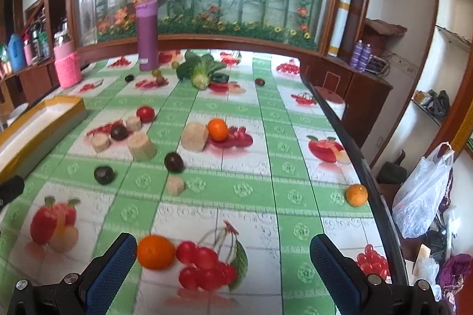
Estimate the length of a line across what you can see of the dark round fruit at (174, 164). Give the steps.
Actual span ≈ 2.7 cm
Edges: (169, 153), (178, 172)
Span in the image = sqrt((178 - 169)^2 + (172 - 153)^2) = 21 px
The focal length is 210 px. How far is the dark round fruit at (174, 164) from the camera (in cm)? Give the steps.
Distance from the camera = focal length * actual span / span in the image = 210 * 2.7 / 21 = 27.0 cm
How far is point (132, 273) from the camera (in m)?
0.17
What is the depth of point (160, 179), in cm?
25.3
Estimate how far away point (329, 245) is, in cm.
8.8
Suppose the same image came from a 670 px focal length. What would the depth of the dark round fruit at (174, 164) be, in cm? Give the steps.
Distance from the camera = focal length * actual span / span in the image = 670 * 2.7 / 21 = 86.1 cm
